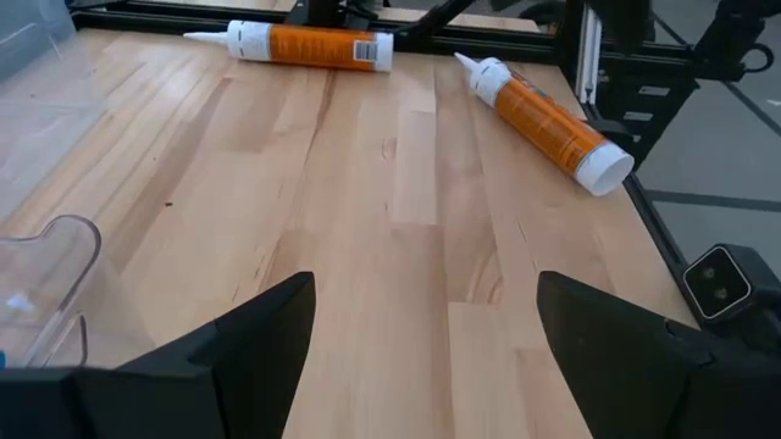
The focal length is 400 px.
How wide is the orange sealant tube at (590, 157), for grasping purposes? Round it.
Side to side, the width of the orange sealant tube at (590, 157) is about 0.05 meters.
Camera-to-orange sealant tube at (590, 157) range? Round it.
The camera sees the orange sealant tube at (590, 157) at a depth of 0.38 meters.
